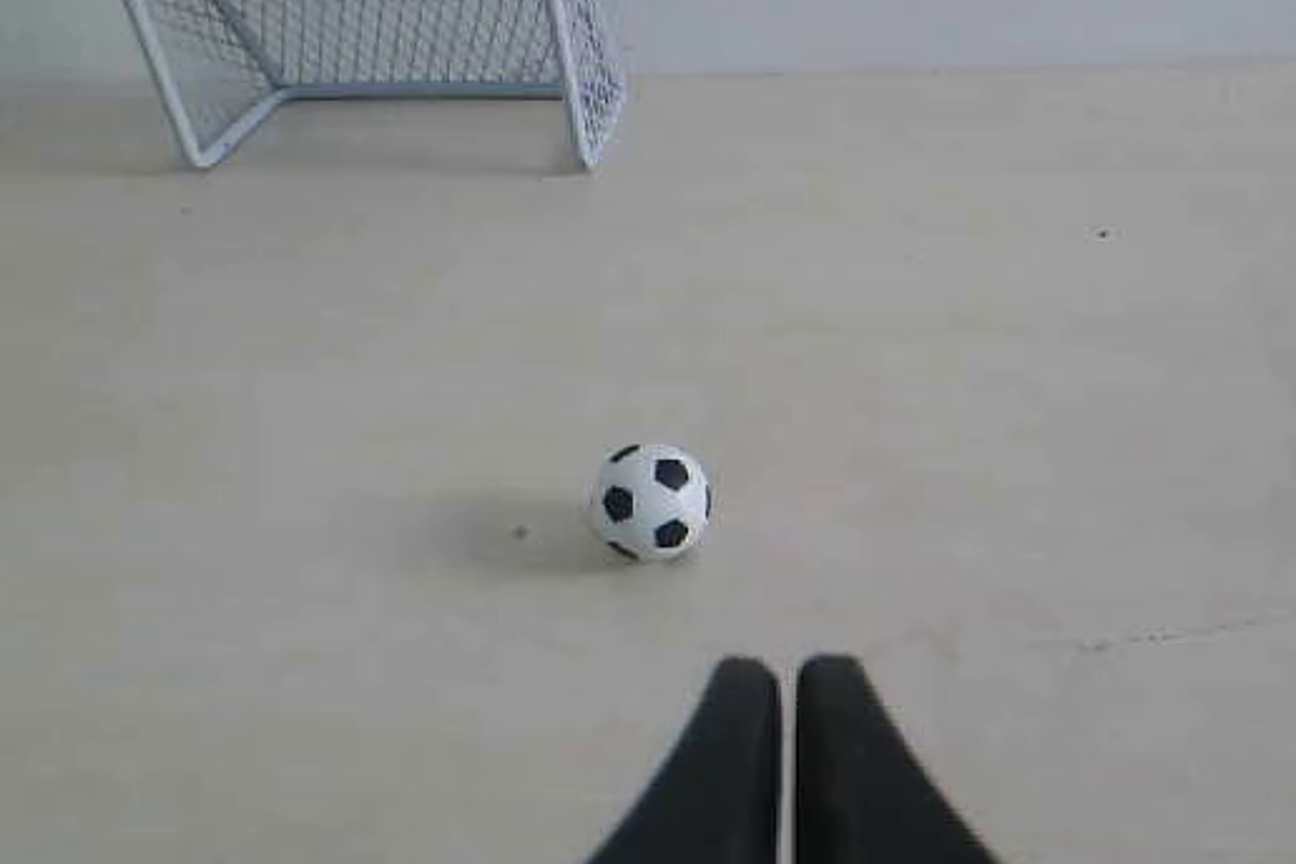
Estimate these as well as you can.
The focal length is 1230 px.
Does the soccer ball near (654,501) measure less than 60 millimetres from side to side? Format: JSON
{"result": true}

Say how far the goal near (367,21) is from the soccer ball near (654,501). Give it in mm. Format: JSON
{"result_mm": 417}

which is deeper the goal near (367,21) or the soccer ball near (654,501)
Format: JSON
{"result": "goal"}

